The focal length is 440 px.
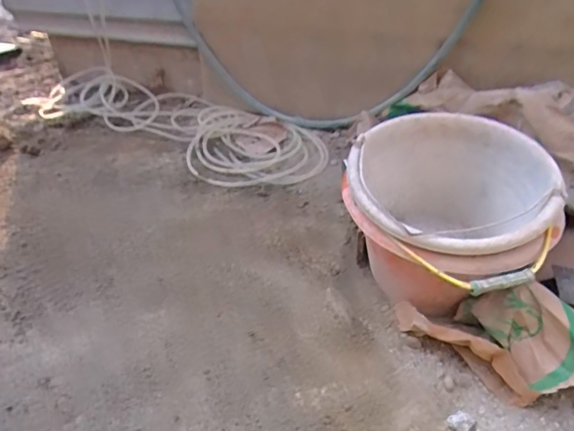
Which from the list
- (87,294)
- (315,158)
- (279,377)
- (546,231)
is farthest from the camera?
(315,158)

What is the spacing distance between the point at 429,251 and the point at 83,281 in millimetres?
604

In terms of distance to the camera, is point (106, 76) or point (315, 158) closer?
point (315, 158)

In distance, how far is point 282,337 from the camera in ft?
2.20

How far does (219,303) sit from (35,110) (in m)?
1.16

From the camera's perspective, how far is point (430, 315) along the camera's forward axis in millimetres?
669

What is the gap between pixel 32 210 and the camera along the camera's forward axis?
1001mm

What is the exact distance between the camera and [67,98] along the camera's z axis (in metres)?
1.56

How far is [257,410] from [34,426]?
292mm

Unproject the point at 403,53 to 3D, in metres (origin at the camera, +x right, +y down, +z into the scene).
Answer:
(0.342, -0.473, 1.284)

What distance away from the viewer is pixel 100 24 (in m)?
1.45

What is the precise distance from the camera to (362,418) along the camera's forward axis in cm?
55.8

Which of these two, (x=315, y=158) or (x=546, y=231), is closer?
(x=546, y=231)

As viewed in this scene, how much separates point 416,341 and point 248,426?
259mm

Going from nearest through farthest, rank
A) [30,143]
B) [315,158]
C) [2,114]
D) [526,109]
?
1. [526,109]
2. [315,158]
3. [30,143]
4. [2,114]

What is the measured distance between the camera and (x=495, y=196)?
0.68 meters

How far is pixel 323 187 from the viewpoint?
1013 millimetres

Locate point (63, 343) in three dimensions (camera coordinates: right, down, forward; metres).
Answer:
(-0.348, 0.198, 0.684)

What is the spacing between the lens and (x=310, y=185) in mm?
1019

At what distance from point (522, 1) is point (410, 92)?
0.913 feet

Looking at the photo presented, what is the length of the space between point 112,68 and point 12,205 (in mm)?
772

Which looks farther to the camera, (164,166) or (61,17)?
(61,17)

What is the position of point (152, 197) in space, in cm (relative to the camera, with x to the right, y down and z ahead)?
(-31.0, -4.3, 101.3)
